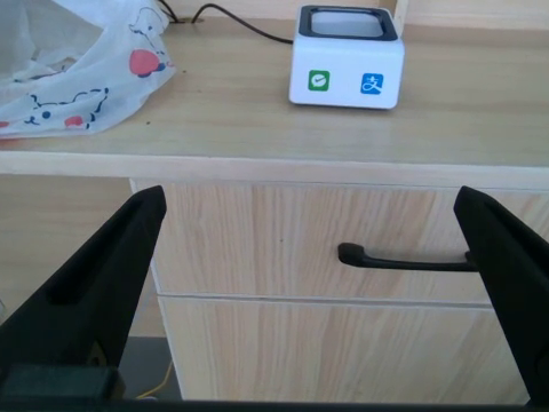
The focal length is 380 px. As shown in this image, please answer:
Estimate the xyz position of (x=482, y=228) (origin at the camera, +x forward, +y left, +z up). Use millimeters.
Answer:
(113, -64, -7)

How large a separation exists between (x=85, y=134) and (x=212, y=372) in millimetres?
284

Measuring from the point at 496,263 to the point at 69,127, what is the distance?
0.891ft

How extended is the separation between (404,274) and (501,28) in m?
0.55

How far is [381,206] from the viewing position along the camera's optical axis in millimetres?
260

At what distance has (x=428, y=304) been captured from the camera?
1.085 ft

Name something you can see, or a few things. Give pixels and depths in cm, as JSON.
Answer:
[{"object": "drawer", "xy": [263, 239], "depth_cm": 28.4}]

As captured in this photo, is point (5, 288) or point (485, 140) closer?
point (485, 140)

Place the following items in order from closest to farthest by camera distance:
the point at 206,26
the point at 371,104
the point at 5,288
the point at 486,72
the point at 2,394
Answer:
the point at 2,394 → the point at 371,104 → the point at 486,72 → the point at 206,26 → the point at 5,288

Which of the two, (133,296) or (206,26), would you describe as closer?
(133,296)

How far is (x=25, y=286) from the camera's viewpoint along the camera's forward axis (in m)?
1.03

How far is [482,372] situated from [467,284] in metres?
0.16

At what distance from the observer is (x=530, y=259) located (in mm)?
94

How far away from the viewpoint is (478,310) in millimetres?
332

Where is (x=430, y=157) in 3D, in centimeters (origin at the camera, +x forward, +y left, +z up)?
(24.6, -10.5, 3.2)

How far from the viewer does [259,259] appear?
0.979 ft

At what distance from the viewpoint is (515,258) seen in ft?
0.31

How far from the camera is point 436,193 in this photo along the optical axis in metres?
0.25
